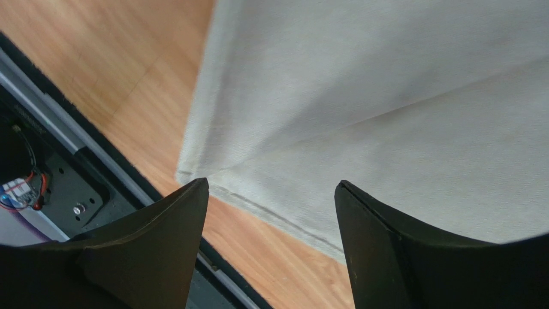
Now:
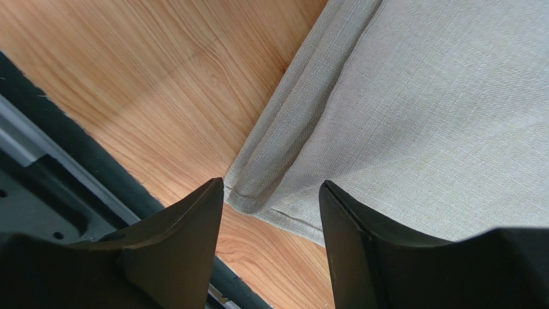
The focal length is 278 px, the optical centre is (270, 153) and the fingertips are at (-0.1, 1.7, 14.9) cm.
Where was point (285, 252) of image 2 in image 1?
[239, 225]
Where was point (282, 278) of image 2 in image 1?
[242, 248]
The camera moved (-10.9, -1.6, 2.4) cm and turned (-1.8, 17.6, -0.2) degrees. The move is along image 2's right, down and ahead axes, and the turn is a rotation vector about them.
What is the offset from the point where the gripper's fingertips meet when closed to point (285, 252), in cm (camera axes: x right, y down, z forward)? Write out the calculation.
Same point in image 1: (239, 225)
Lens distortion: small
With the camera's turn undone = (239, 225) rotated by (1.8, -17.6, 0.2) degrees = (147, 221)
Parallax in x = 147 - 285 = -138 px
Pixels from centre = 147 - 270 = -123 px
Depth = (focal length × move right - pixels from centre × move ahead) / parallax = (278 × (-10.9) - (-123) × 2.4) / (-138) = (-3030.2 - (-295.2)) / (-138) = -2735 / (-138) = 19.8 cm
Right of the camera = (x - centre x) × depth / focal length = (285 - 270) × 19.8 / 278 = 1.1 cm
Down from the camera = (y - centre y) × depth / focal length = (252 - 153) × 19.8 / 278 = 7.1 cm
Offset = (right, down, depth) - fingertips = (1.1, 7.1, 19.8) - (-0.1, 1.7, 14.9) = (1.2, 5.4, 4.9) cm
Between the fingers? no
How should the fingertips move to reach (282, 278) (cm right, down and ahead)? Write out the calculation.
Same point in image 1: (242, 248)
Lens distortion: small
With the camera's turn undone = (242, 248) rotated by (1.8, -17.6, 0.2) degrees = (150, 245)
Parallax in x = 150 - 282 = -132 px
Pixels from centre = 150 - 270 = -120 px
Depth = (focal length × move right - pixels from centre × move ahead) / parallax = (278 × (-10.9) - (-120) × 2.4) / (-132) = (-3030.2 - (-288)) / (-132) = -2742.2 / (-132) = 20.8 cm
Right of the camera = (x - centre x) × depth / focal length = (282 - 270) × 20.8 / 278 = 0.9 cm
Down from the camera = (y - centre y) × depth / focal length = (278 - 153) × 20.8 / 278 = 9.4 cm
Offset = (right, down, depth) - fingertips = (0.9, 9.4, 20.8) - (-0.1, 1.7, 14.9) = (1.0, 7.7, 5.9) cm
Between the fingers? no
